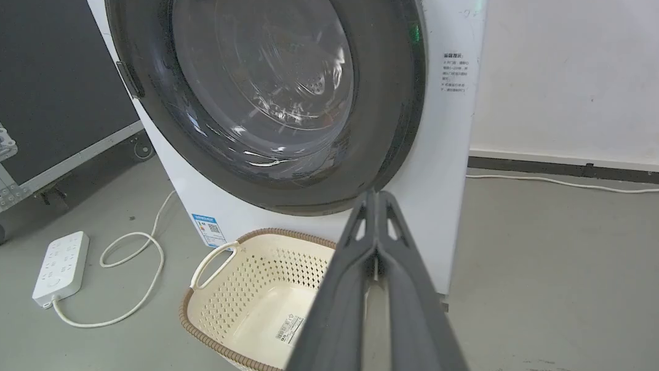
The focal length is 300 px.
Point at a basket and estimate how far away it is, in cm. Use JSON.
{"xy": [243, 310], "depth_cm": 62.9}
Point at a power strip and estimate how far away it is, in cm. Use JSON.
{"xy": [59, 278], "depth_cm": 72.3}
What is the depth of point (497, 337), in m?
0.571
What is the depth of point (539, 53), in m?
0.796
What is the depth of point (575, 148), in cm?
90.0
